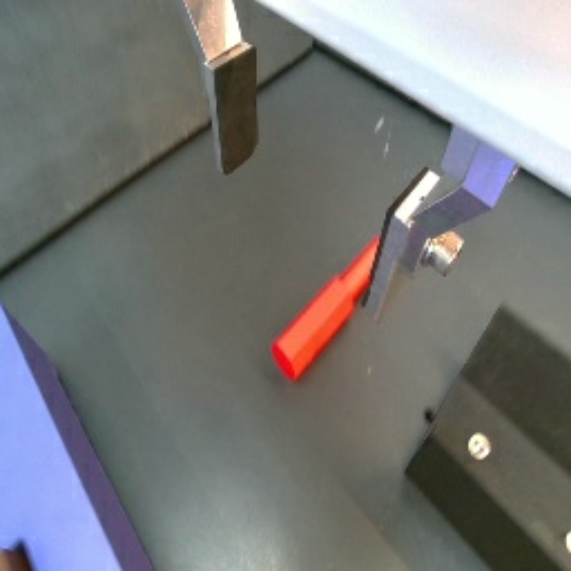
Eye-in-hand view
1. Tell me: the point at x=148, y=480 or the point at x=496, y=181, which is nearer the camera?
The point at x=496, y=181.
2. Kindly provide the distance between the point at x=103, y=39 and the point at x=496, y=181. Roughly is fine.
309 mm.
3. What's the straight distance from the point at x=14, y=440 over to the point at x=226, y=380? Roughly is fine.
107 mm.
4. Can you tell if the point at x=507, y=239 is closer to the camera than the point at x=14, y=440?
No.
